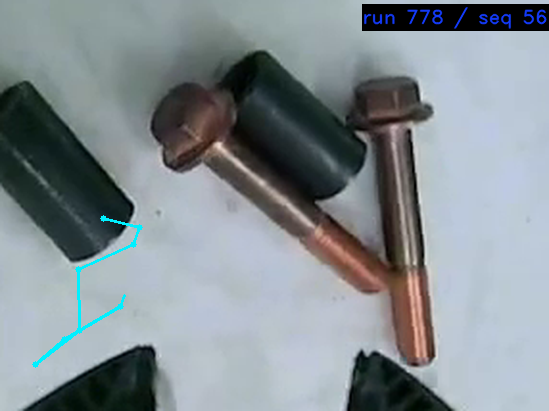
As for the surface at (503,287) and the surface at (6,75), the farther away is the surface at (503,287).
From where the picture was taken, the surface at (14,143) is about 16.1 cm away.
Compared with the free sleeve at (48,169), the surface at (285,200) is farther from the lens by 3.4 cm.
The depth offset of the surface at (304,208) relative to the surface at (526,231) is -5.9 cm.
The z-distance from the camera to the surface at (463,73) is 24.0 cm.
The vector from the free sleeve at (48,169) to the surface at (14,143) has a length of 0.8 cm.
